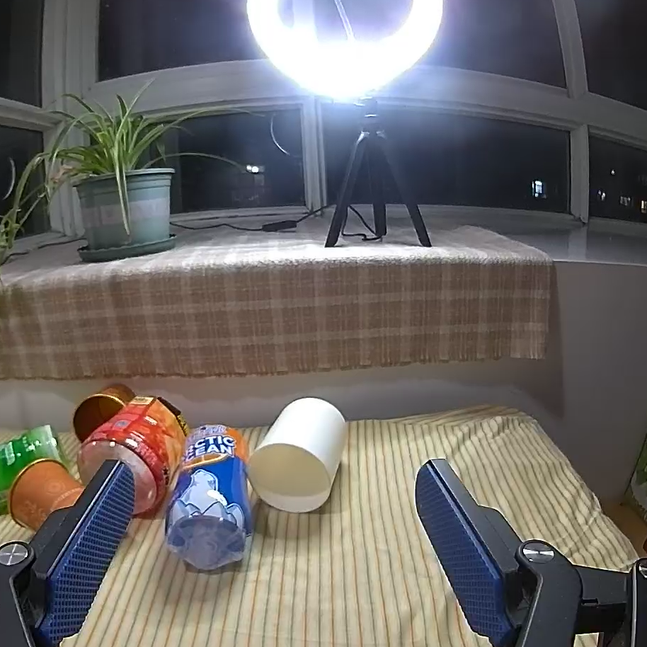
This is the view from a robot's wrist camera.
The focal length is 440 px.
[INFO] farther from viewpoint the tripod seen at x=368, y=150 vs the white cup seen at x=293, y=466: the tripod
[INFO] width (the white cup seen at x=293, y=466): 6.7cm
